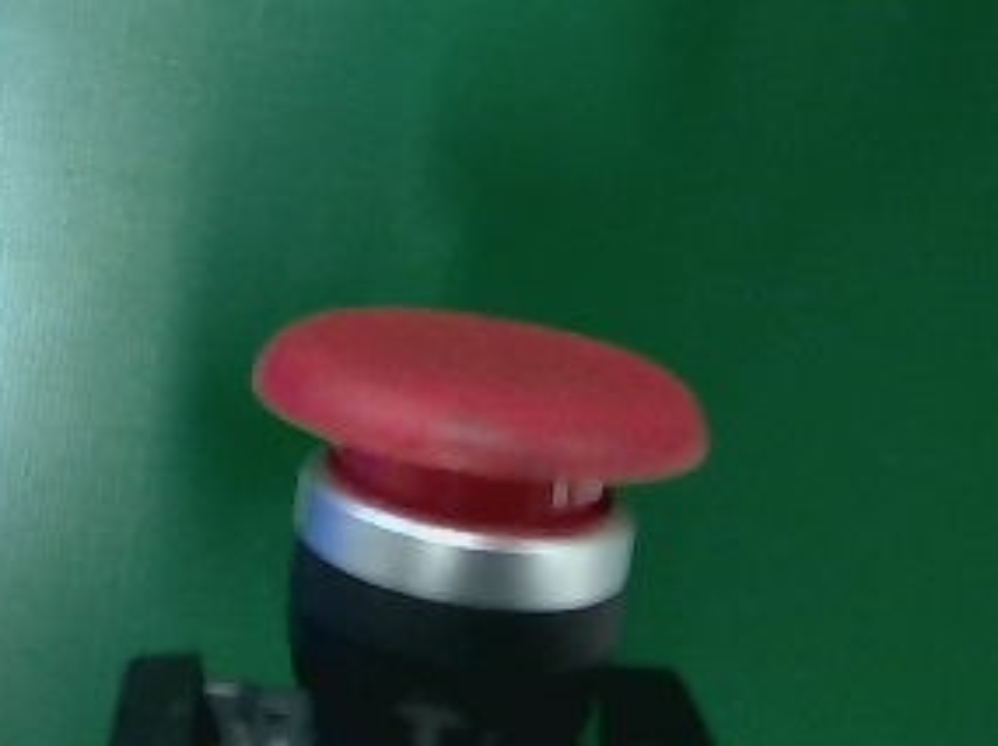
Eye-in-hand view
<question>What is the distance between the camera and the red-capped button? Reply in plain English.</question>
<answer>About 0.141m from the camera.</answer>
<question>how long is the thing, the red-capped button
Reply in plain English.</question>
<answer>0.041m, roughly.</answer>
